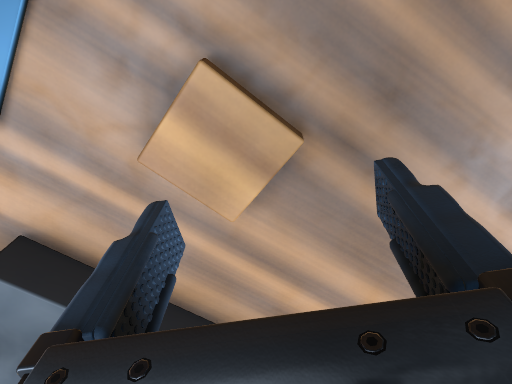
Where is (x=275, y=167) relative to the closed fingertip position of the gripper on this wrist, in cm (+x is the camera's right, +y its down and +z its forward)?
(0.4, -2.1, 3.4)

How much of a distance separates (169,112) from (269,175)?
65 mm

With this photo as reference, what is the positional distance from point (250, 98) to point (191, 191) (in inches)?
2.60

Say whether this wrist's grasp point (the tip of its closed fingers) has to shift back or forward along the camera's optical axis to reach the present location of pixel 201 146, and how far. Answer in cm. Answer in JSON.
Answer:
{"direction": "forward", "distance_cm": 3.0}

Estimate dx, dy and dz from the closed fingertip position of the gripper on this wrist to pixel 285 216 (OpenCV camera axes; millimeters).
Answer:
(12, 10, 66)

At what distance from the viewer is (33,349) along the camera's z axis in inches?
3.31

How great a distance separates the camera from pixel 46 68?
0.180 m

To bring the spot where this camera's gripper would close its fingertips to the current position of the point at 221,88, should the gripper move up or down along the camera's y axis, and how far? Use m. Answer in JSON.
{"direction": "up", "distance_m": 0.060}

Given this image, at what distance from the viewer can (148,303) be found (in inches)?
4.69

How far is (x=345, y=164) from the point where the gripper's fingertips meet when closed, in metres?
0.071

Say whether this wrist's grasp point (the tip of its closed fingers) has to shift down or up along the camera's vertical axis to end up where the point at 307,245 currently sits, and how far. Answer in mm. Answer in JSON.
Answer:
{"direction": "down", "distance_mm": 31}

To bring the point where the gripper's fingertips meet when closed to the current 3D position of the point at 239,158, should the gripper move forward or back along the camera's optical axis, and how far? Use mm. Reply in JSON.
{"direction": "forward", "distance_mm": 32}

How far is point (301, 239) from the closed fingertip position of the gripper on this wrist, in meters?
0.082

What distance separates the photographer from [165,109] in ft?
0.617

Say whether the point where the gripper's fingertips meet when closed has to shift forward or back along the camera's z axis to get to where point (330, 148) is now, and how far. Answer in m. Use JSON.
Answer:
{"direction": "forward", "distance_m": 0.042}

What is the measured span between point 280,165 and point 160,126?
7.0 centimetres

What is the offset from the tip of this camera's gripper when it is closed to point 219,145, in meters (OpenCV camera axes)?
(-0.028, -0.033, 0.029)

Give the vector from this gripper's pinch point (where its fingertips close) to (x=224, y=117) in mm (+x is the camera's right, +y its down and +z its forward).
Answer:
(-25, -47, 22)

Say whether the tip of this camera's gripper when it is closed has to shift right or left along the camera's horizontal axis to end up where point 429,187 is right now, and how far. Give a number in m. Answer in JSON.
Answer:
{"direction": "right", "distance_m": 0.052}

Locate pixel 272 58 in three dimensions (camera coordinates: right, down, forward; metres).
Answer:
(0.009, -0.071, 0.173)
